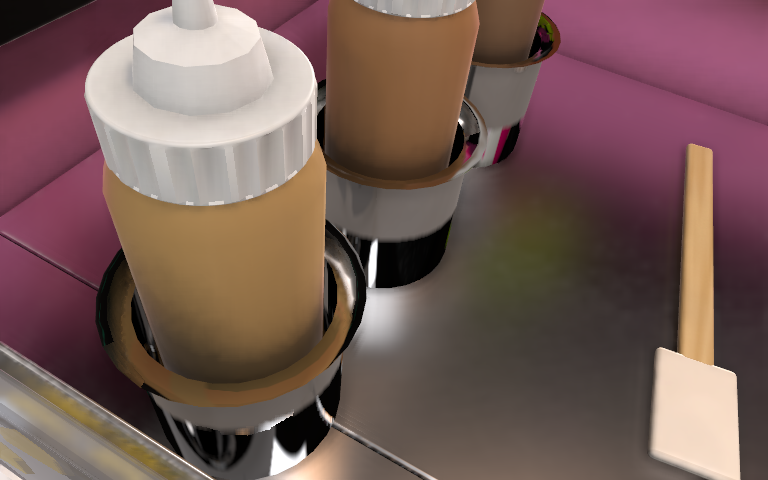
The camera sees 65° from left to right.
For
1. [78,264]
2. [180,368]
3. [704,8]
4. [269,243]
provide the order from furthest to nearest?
[704,8] > [78,264] > [180,368] > [269,243]

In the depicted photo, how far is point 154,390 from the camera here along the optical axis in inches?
8.41

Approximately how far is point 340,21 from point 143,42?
0.416ft

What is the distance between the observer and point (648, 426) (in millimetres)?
321

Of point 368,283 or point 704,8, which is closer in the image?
point 368,283

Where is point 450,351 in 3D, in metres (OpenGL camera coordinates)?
(0.038, -0.063, -0.341)

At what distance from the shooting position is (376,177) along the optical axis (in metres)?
0.31

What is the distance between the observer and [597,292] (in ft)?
1.25

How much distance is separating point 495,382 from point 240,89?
0.751ft

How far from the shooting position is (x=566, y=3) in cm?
54.7

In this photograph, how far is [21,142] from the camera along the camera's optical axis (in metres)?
0.37

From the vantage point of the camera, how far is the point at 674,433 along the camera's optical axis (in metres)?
0.31

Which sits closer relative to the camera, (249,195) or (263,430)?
(249,195)

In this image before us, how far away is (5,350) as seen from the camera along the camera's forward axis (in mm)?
175

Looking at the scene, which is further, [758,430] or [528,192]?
[528,192]

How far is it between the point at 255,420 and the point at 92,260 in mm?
184

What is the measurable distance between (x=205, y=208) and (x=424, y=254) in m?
0.20

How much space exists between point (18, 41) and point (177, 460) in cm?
29.7

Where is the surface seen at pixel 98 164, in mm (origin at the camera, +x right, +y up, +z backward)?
(-199, 53, -418)

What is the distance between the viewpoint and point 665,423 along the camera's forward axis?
31.5cm

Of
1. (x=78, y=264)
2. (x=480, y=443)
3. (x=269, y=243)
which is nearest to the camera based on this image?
(x=269, y=243)

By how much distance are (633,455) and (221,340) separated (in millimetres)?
222

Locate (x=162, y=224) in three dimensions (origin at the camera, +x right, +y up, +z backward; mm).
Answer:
(-64, 4, -173)
